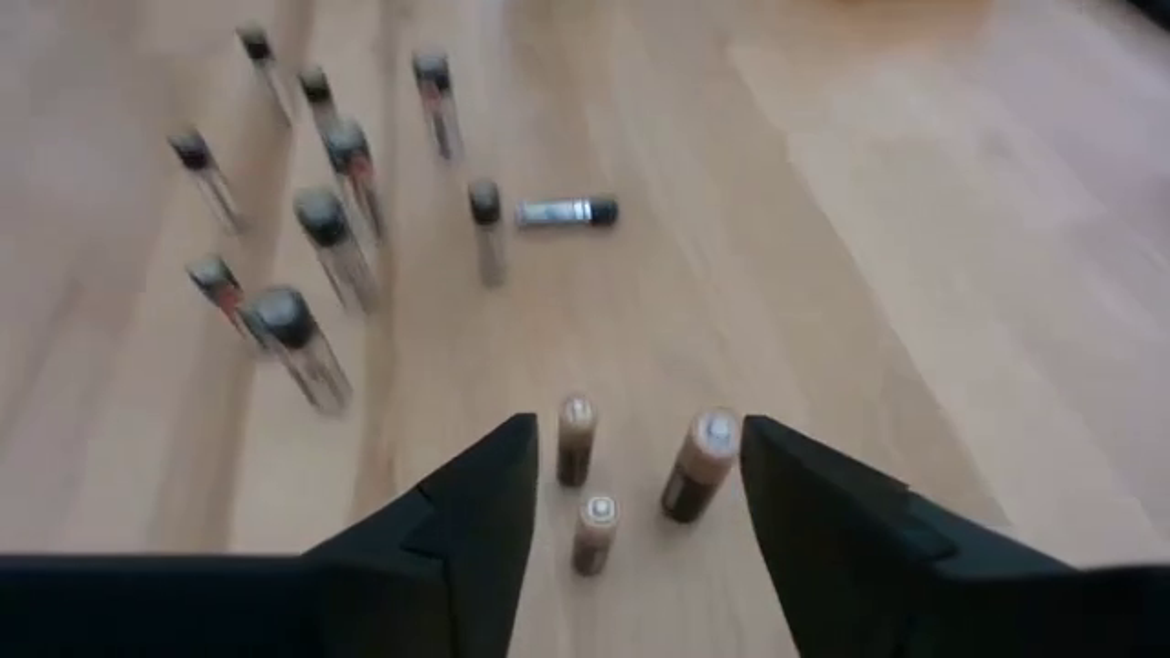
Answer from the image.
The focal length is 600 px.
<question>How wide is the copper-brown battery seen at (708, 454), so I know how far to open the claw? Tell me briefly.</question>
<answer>Somewhere near 0.012m.</answer>
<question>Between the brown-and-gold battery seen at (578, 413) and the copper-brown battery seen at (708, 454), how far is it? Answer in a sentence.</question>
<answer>It comes to 0.034m.</answer>
